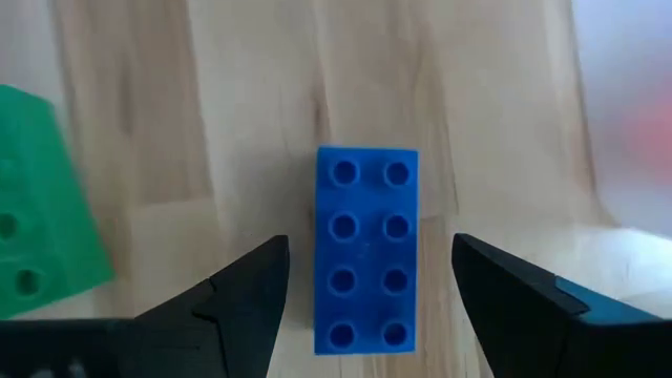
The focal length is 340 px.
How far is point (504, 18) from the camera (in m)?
0.133
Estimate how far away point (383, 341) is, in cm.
10.0
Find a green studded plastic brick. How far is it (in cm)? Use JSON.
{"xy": [55, 263], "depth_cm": 9.6}
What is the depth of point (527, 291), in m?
0.069
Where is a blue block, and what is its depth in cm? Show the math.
Location: (368, 176)
Edge pixels: (365, 353), (367, 149)
Span in pixels = √((367 − 365)² + (353 − 149)²) = 204 px
Real span ≈ 6.1 cm
Depth = focal length × real span / span in pixels = 340 × 6.1 / 204 = 10.2 cm
